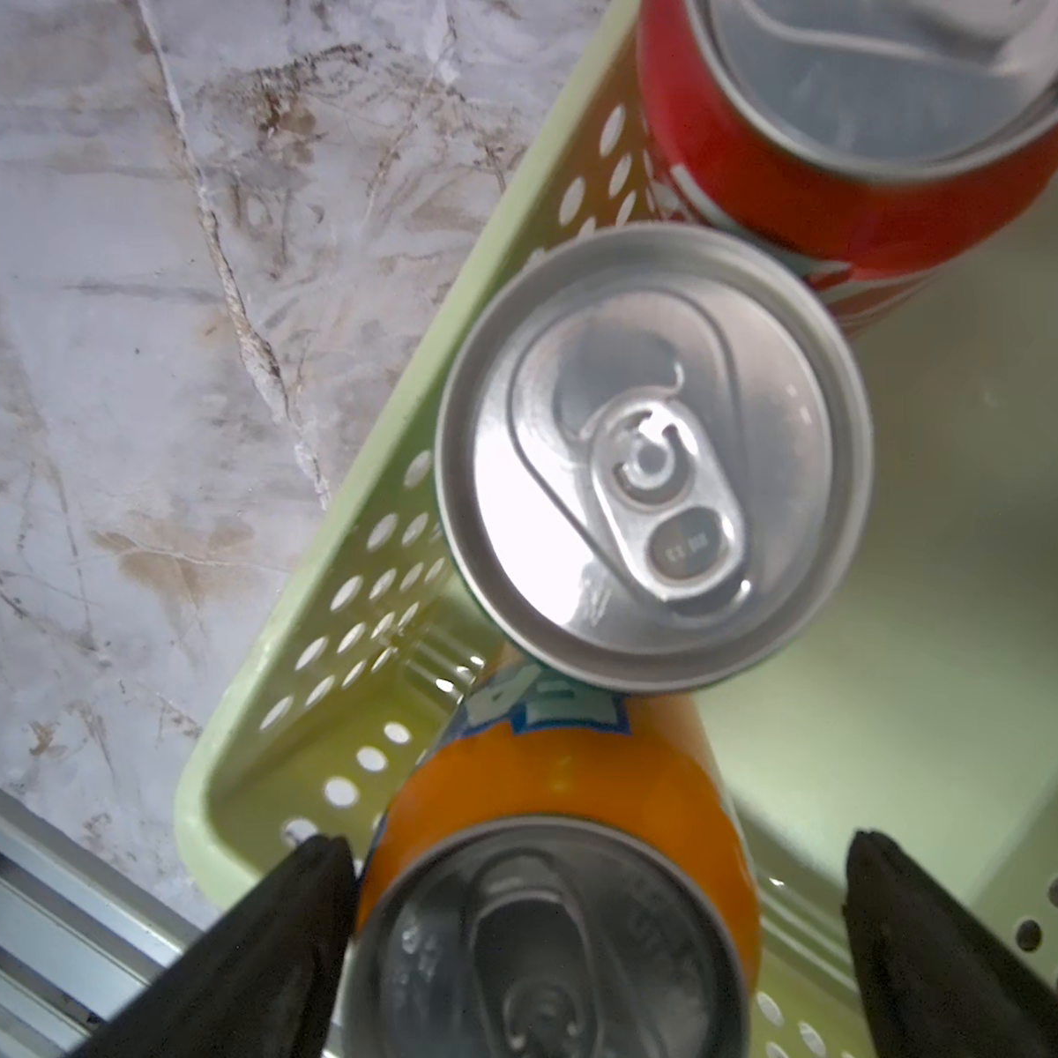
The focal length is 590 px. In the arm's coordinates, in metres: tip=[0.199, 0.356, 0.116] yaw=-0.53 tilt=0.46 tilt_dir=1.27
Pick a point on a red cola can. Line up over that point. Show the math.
Red cola can: at (856, 130)
Spot straight below the gripper: (604, 865)
Error right in the picture ≈ 0.032 m
Error up in the picture ≈ 0.096 m
Picture right, in the arm's axes = (cos(yaw), sin(yaw)) = (cos(-0.53), sin(-0.53)) = (0.863, -0.506)
Picture up, in the arm's axes = (-sin(yaw), cos(yaw)) = (0.506, 0.863)
Move = error right * picture right + error up * picture up = 0.032 * (0.863, -0.506) + 0.096 * (0.506, 0.863) = (0.076, 0.067) m
New position = tip + move = (0.199, 0.356) + (0.076, 0.067) = (0.275, 0.423) m
Length of the move = sqrt(0.076^2 + 0.067^2) = 0.101 m
Lined up before the move (within 0.02 m)? 0.101 >= 0.02, so no
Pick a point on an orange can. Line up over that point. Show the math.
Orange can: at (556, 887)
Spot straight below the gripper: (604, 865)
Error right in the picture ≈ -0.005 m
Error up in the picture ≈ 0.008 m, ignoring height (the point only appears below the landing spot because of the viewpoint)
Picture right, in the arm's axes = (cos(yaw), sin(yaw)) = (cos(-0.53), sin(-0.53)) = (0.863, -0.506)
Picture up, in the arm's axes = (-sin(yaw), cos(yaw)) = (0.506, 0.863)
Move = error right * picture right + error up * picture up = -0.005 * (0.863, -0.506) + 0.008 * (0.506, 0.863) = (0.000, 0.009) m
New position = tip + move = (0.199, 0.356) + (0.000, 0.009) = (0.199, 0.365) m
Length of the move = sqrt(0.000^2 + 0.009^2) = 0.009 m
Lined up before the move (within 0.02 m)? 0.009 < 0.02, so yes
